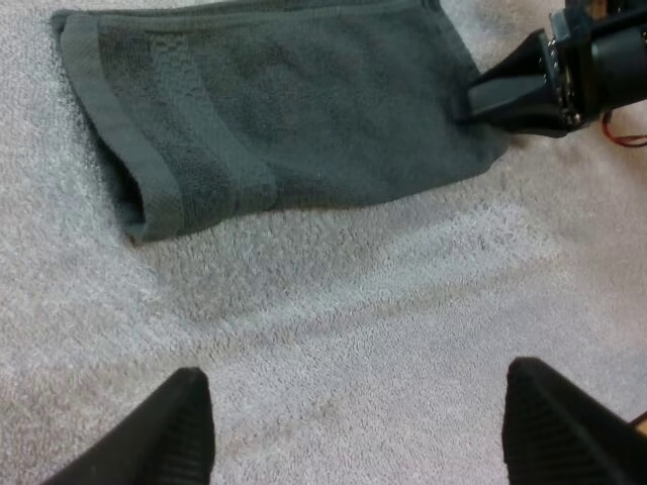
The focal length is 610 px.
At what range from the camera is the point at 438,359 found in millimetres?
376

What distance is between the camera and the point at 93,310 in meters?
0.287

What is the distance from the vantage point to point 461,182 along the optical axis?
16.96 inches

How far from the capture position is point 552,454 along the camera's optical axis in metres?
0.087

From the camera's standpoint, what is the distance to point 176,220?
0.309m

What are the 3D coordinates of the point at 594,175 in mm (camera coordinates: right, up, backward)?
(213, 64, -511)

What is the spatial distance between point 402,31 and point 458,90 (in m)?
0.058

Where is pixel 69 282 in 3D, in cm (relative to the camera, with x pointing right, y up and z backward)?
(-12.3, -1.4, -28.6)

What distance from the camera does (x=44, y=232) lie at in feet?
0.942

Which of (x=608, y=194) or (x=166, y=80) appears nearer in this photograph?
(x=166, y=80)

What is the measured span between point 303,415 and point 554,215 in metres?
0.260

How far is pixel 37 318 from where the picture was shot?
27.5 centimetres

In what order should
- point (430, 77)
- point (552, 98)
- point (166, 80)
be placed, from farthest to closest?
1. point (430, 77)
2. point (552, 98)
3. point (166, 80)

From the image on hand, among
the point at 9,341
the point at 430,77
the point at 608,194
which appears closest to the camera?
the point at 9,341

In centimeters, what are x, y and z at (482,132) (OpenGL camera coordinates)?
(10.5, 8.6, -44.3)

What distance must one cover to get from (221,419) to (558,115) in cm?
28.7

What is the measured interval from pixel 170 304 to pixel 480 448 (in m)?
0.204

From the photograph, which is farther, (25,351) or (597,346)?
(597,346)

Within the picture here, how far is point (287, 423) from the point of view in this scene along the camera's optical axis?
0.317 meters

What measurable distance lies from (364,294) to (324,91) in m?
0.133

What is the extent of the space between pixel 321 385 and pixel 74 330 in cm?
12.8

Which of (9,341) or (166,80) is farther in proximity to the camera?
(166,80)

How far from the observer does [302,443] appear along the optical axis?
318 millimetres
